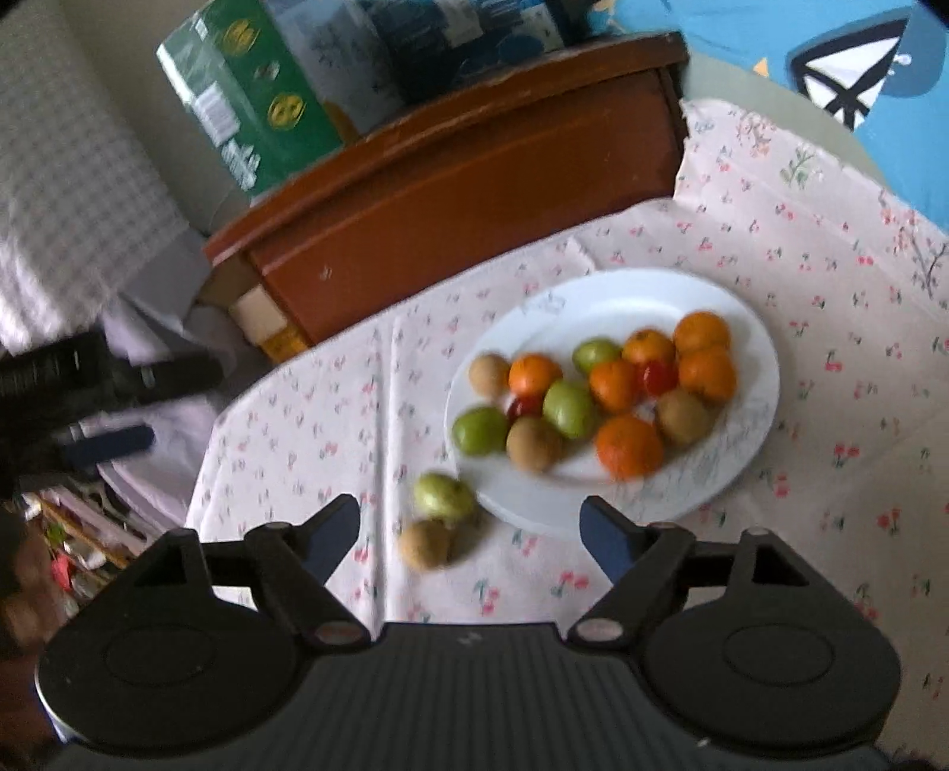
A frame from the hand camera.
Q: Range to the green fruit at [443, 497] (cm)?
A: That's 22.9 centimeters.
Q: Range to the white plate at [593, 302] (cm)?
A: That's 30.6 centimeters.
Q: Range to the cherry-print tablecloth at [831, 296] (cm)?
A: That's 21.6 centimeters.
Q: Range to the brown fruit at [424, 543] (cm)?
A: That's 21.5 centimeters.
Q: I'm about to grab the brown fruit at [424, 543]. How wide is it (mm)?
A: 29 millimeters
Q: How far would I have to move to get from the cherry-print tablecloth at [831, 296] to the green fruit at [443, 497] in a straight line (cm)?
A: 28.4 centimeters
